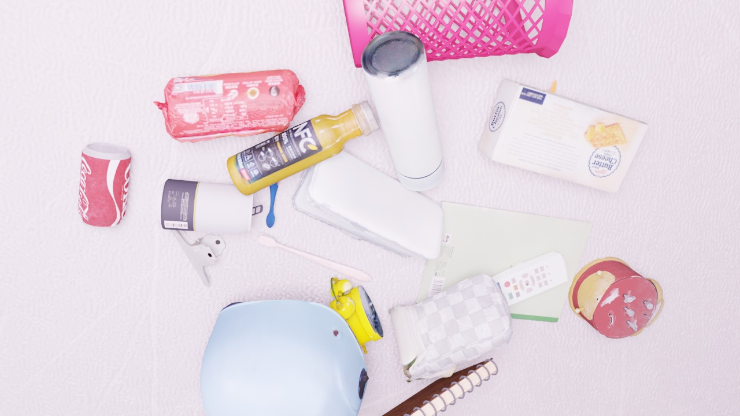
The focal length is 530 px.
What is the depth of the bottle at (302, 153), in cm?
64.6
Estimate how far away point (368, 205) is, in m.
0.688
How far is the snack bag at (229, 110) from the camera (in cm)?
63.6
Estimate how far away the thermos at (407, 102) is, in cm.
62.8
